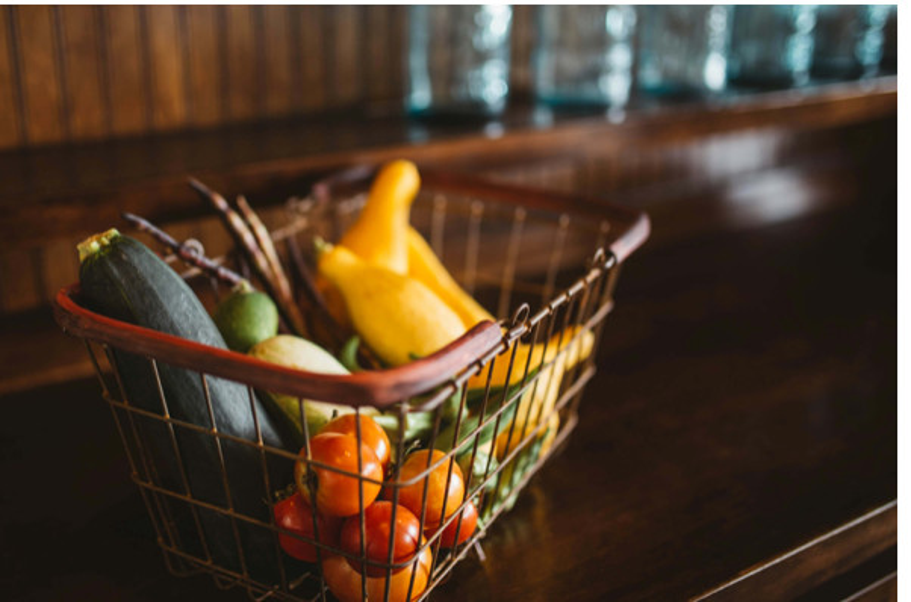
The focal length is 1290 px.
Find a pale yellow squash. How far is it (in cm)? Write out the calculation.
Position in the image: (389, 307)
Edge pixels: (320, 256), (442, 347)
Size in the image = √((442 - 320)² + (347 - 256)²) = 152 px
Actual size ≈ 10.6 cm
Depth = focal length × actual size / size in the image = 1290 × 10.6 / 152 = 90.0 cm
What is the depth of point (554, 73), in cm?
145.7
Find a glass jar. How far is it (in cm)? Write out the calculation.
Position in the image: (683, 49)
Edge pixels: (645, 91), (724, 6)
Size in the image = √((724 - 645)² + (91 - 6)²) = 116 px
Actual size ≈ 14.0 cm
Depth = focal length × actual size / size in the image = 1290 × 14.0 / 116 = 155.7 cm
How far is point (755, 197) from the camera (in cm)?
185.4
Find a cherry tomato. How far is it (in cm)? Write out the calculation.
Position in the image: (338, 481)
Edge pixels: (301, 453), (377, 495)
Size in the image = √((377 - 301)² + (495 - 453)²) = 87 px
Actual size ≈ 4.6 cm
Depth = focal length × actual size / size in the image = 1290 × 4.6 / 87 = 68.2 cm
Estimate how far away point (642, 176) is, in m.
1.728
